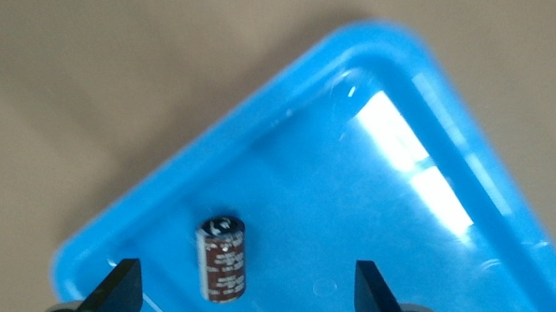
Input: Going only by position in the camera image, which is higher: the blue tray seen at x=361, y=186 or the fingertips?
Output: the blue tray seen at x=361, y=186
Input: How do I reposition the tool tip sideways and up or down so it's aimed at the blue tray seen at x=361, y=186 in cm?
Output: 6.6 cm to the right, 3.0 cm up
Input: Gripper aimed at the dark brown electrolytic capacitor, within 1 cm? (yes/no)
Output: no
